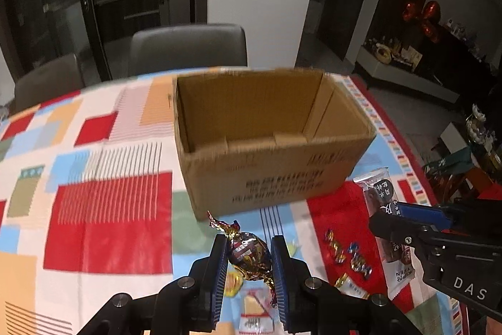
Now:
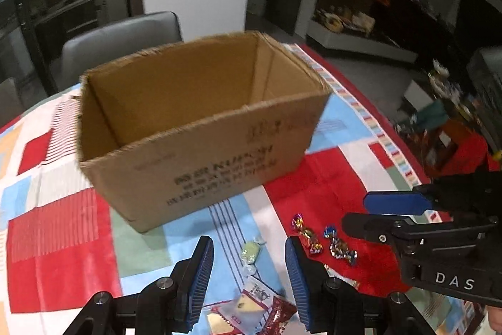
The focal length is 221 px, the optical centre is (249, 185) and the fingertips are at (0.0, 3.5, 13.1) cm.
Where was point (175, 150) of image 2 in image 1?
[258, 162]
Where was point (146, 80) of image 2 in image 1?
[226, 94]
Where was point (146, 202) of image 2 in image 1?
[219, 196]
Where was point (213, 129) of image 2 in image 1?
[288, 152]
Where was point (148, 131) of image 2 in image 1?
[218, 134]
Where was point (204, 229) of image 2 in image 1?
[253, 227]
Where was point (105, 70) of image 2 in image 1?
[193, 80]
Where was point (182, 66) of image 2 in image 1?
[258, 88]
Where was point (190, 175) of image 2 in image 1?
[259, 182]
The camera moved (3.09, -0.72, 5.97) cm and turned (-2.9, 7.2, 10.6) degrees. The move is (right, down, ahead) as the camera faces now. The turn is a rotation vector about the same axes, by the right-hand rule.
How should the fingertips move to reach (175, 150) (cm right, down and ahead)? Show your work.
Match in image 1: (258, 162)
Lens distortion: too large to triangulate
Depth ≈ 15.7 cm
Right of the camera ≈ -5.5 cm
Down from the camera ≈ -2.6 cm
Offset = (right, down, depth) - fingertips = (-5.5, -2.6, 15.7) - (0.0, 3.5, 13.1) = (-5.5, -6.1, 2.6) cm
Would the fingertips close on that exact spot? no
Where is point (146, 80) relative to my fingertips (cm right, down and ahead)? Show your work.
Match in image 1: (226, 94)
Lens distortion: too large to triangulate
Depth ≈ 22.8 cm
Right of the camera ≈ -12.6 cm
Down from the camera ≈ -12.9 cm
Offset = (right, down, depth) - fingertips = (-12.6, -12.9, 22.8) - (0.0, 3.5, 13.1) = (-12.6, -16.4, 9.7) cm
Would the fingertips close on that exact spot? no
